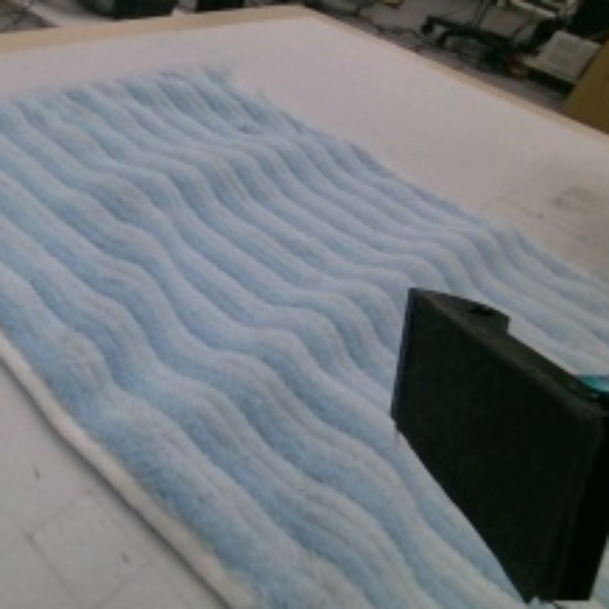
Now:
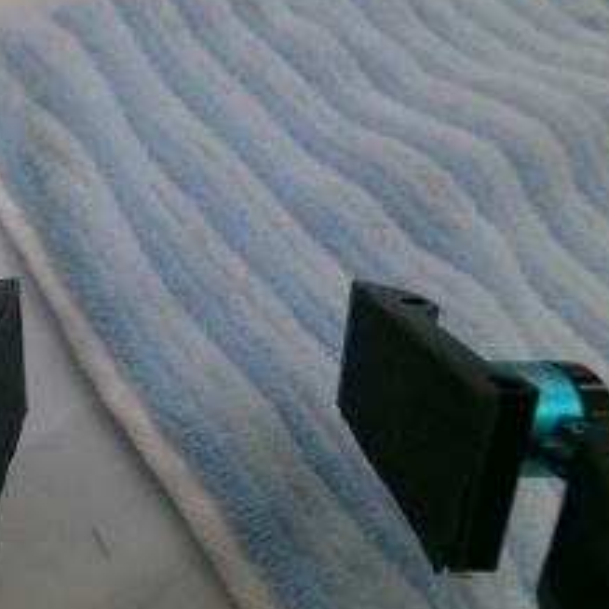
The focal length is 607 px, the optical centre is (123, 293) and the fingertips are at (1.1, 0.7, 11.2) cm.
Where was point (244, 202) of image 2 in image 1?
[22, 203]
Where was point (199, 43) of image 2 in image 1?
[4, 135]
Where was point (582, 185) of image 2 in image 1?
[220, 197]
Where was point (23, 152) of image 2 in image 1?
out of view
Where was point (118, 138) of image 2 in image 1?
out of view
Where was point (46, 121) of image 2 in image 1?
out of view
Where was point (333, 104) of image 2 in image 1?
[83, 163]
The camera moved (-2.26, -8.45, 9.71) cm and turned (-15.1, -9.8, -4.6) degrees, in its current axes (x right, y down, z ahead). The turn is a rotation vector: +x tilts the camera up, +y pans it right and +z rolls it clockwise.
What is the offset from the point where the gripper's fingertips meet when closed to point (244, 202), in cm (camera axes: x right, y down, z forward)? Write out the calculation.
Same point in image 1: (22, 203)
Lens distortion: small
Corrected for the turn = (22, 203) rotated by (15.1, 9.8, 4.6) degrees = (138, 27)
Disparity in y = 27 − 202 = -175 px
Pixels from centre = 27 − 293 = -266 px
Depth = (focal length × move down − pixels from centre × move ahead) ÷ disparity = (607 × (-8.45) − (-266) × 9.71) ÷ (-175) = (-5129.15 − (-2582.86)) ÷ (-175) = -2546.29 ÷ (-175) = 14.6 cm
Right of the camera = (x − centre x) × depth ÷ focal length = (244 − 123) × 14.6 ÷ 607 = 2.9 cm
Down from the camera = (y − centre y) × depth ÷ focal length = (202 − 293) × 14.6 ÷ 607 = -2.2 cm
From the fingertips = (right, down, depth) − fingertips = (2.9, -2.2, 14.6) − (1.1, 0.7, 11.2) = (1.8, -2.9, 3.4) cm
If I closed now, would that point be between the fingertips? no
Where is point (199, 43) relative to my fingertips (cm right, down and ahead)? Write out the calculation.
Same point in image 1: (4, 135)
Lens distortion: small
Corrected for the turn = (4, 135) rotated by (15.1, 9.8, 4.6) degrees = (123, -54)
Disparity in y = -54 − 43 = -97 px
Pixels from centre = -54 − 293 = -347 px
Depth = (focal length × move down − pixels from centre × move ahead) ÷ disparity = (607 × (-8.45) − (-347) × 9.71) ÷ (-97) = (-5129.15 − (-3369.37)) ÷ (-97) = -1759.78 ÷ (-97) = 18.1 cm
Right of the camera = (x − centre x) × depth ÷ focal length = (199 − 123) × 18.1 ÷ 607 = 2.3 cm
Down from the camera = (y − centre y) × depth ÷ focal length = (43 − 293) × 18.1 ÷ 607 = -7.5 cm
From the fingertips = (right, down, depth) − fingertips = (2.3, -7.5, 18.1) − (1.1, 0.7, 11.2) = (1.2, -8.2, 6.9) cm
If I closed now, would that point be between the fingertips? no
